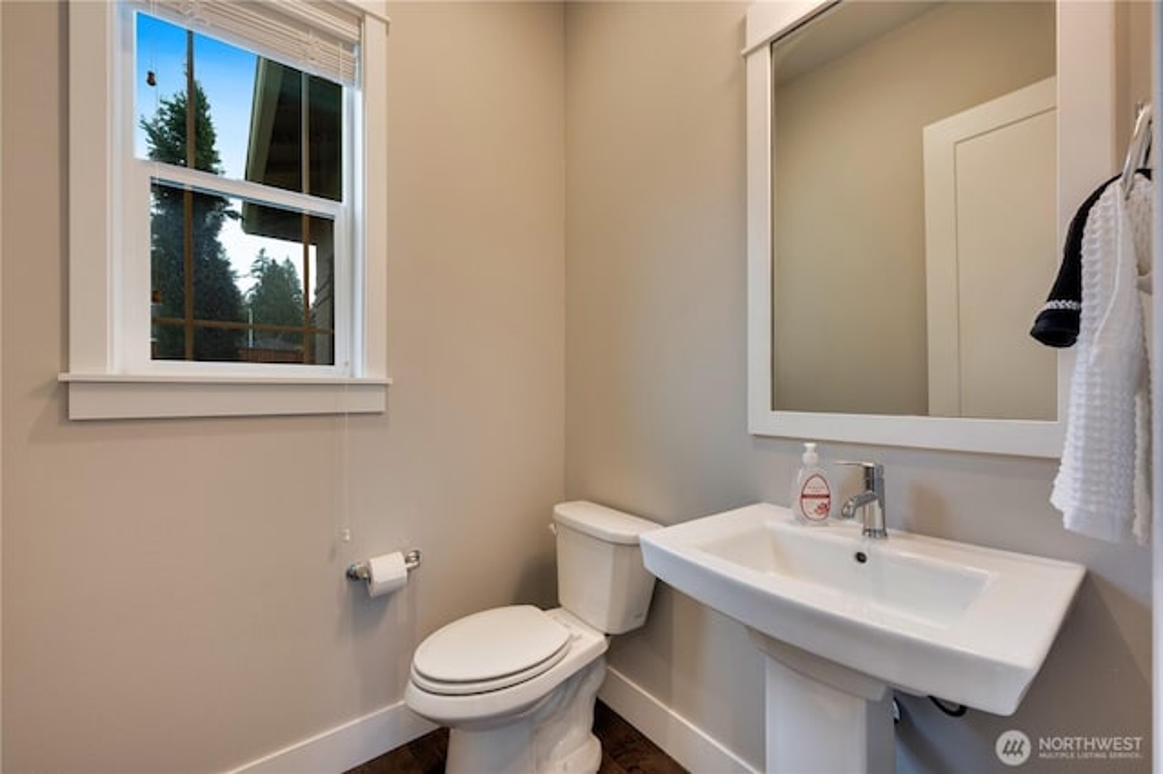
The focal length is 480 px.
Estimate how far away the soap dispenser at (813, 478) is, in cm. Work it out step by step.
Edge pixels: (815, 443), (811, 523)
Actual size ≈ 18.1 cm
Size in pixels = √((815 − 811)² + (523 − 443)²) = 80 px
Depth = focal length × actual size ÷ size in pixels = 480 × 18.1 ÷ 80 = 108.6 cm
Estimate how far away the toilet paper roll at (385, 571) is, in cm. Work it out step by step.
Edge pixels: (388, 553), (388, 593)
Actual size ≈ 11.7 cm
Size in pixels = 593 − 553 = 40 px
Depth = focal length × actual size ÷ size in pixels = 480 × 11.7 ÷ 40 = 140.4 cm
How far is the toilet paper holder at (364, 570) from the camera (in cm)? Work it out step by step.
Edge pixels: (345, 576), (421, 558)
Actual size ≈ 22.8 cm
Size in pixels = √((421 − 345)² + (576 − 558)²) = 78 px
Depth = focal length × actual size ÷ size in pixels = 480 × 22.8 ÷ 78 = 140.3 cm
